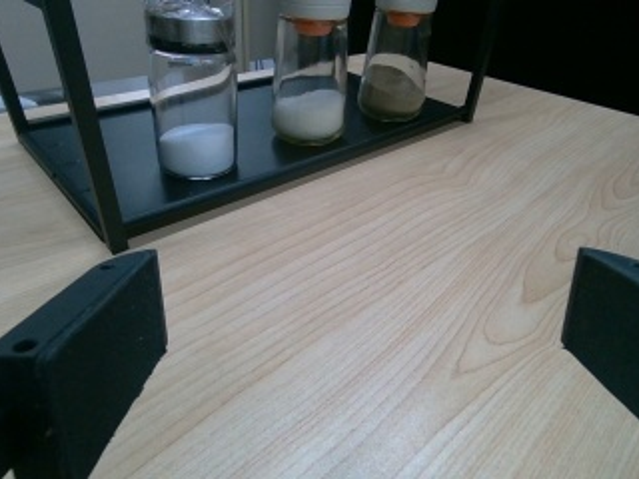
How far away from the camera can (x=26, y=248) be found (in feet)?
0.84

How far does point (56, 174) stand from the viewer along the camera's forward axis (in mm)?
306

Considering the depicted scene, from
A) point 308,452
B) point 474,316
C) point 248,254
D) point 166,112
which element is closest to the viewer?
point 308,452

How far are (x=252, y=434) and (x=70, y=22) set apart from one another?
0.618ft

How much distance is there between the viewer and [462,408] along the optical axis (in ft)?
0.61

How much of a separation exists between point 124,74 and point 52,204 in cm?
138.0

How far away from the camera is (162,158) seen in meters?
0.32

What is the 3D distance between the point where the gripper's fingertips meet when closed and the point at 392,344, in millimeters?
114

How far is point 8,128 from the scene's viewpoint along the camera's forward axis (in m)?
0.40

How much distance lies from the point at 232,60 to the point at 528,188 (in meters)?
0.26

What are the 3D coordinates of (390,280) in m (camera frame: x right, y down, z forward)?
(0.041, 0.024, 0.255)

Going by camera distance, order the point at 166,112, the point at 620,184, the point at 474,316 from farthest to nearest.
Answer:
the point at 620,184 > the point at 166,112 > the point at 474,316

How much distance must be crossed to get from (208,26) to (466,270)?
21.7 centimetres

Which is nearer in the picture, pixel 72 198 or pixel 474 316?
pixel 474 316

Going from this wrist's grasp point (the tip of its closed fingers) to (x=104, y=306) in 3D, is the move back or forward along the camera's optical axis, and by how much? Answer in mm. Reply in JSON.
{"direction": "back", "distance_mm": 41}

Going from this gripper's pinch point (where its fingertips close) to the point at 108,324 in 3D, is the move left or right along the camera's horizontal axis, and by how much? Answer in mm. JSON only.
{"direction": "left", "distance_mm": 45}

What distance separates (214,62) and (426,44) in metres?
0.23

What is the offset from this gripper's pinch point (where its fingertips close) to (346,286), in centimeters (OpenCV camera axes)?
(0.7, 1.9, 13.4)

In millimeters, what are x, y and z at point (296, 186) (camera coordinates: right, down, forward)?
(-18, -42, 342)

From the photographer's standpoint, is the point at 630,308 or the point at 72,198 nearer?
the point at 630,308

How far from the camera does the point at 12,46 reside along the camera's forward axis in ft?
4.18

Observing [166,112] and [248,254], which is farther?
[166,112]

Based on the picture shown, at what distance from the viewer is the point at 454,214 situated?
0.32 metres

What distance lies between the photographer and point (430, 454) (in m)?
0.17

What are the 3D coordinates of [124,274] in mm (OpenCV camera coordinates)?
(-37, 7, 82)

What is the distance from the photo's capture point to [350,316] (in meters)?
0.23
